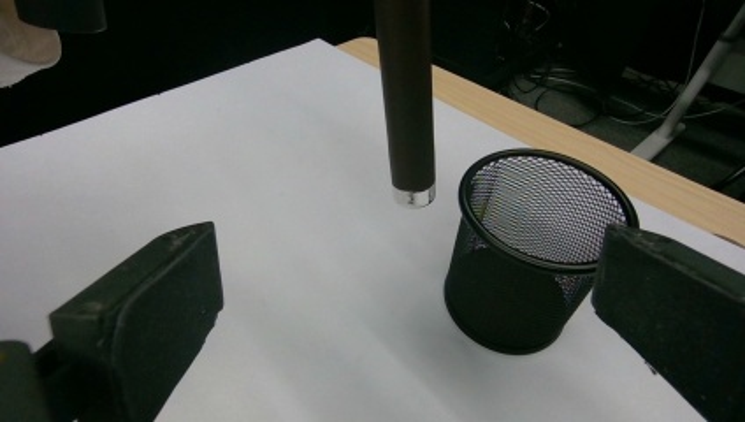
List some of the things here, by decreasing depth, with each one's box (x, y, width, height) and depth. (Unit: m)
grey metal leg: [631, 4, 114, 156]; 1.408 m
black mesh pen holder: [445, 149, 193, 206]; 0.245 m

